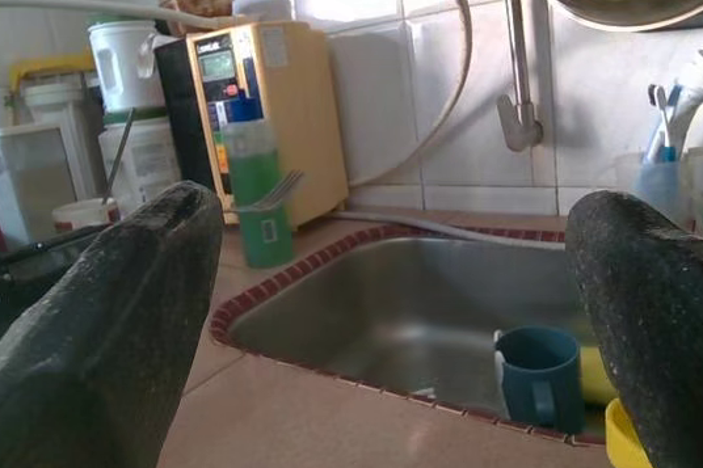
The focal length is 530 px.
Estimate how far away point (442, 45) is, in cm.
71.0
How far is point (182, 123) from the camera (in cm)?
78.3
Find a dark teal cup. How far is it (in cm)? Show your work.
Pixel: (541, 384)
Edges: (503, 384), (578, 377)
Size in the image = √((578 - 503)² + (384 - 377)²) = 75 px
Physical size ≈ 6.6 cm
Depth = focal length × physical size / size in the image = 530 × 6.6 / 75 = 46.6 cm
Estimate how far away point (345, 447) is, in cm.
30.4
